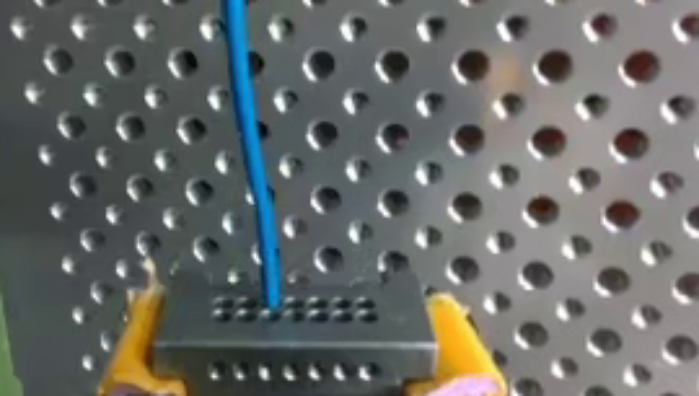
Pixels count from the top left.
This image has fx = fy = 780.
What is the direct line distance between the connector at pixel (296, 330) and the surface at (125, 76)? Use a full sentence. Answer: As the crow flies, the connector at pixel (296, 330) to the surface at (125, 76) is 14 centimetres.
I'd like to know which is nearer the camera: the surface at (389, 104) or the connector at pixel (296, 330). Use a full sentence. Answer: Between the connector at pixel (296, 330) and the surface at (389, 104), the nearer to the camera turns out to be the connector at pixel (296, 330).
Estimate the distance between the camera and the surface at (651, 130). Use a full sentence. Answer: Measured from the camera, the surface at (651, 130) is 21 centimetres away.
